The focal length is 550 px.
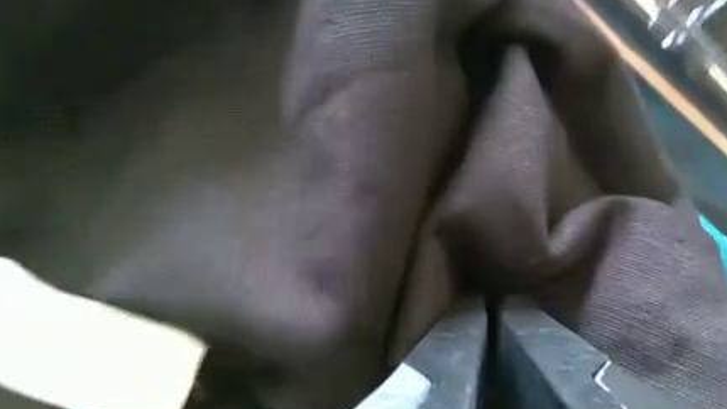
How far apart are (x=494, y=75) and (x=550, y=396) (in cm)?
6.7

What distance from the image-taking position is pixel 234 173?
0.368ft

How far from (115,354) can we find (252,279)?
0.101ft

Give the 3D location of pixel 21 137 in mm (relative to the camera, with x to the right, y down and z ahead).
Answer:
(-74, -14, 131)

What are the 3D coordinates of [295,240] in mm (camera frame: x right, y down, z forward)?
(-12, 6, 100)

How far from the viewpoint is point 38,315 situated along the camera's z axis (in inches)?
4.53

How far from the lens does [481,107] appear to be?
0.360 feet

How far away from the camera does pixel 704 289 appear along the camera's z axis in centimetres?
9.5

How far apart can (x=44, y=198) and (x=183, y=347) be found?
0.051m

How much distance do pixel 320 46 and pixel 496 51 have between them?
3.5 cm

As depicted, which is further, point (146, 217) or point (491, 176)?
point (146, 217)

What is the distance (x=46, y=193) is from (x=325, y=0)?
74 mm

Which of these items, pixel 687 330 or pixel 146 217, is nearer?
pixel 687 330

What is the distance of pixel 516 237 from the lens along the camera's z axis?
0.093 m

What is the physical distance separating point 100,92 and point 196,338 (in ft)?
0.204

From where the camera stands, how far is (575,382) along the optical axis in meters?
0.064

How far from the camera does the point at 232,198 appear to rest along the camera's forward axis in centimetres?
11.0

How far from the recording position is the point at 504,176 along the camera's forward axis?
0.095 m

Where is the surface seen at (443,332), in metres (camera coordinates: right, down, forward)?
(0.012, 0.020, 0.083)

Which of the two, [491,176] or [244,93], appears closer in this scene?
[491,176]

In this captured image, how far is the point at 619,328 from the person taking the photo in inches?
3.60
